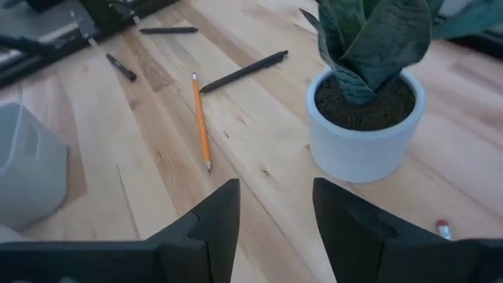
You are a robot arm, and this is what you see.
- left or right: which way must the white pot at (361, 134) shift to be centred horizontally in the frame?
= left
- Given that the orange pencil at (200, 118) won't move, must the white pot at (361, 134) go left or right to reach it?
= left
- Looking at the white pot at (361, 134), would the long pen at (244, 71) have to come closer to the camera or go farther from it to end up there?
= closer
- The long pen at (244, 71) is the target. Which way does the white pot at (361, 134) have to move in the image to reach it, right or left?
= left
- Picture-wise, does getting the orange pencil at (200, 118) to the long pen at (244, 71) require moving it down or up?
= up
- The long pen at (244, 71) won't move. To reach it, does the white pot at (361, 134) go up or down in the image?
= up
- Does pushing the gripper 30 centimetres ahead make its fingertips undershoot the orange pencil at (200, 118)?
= No.
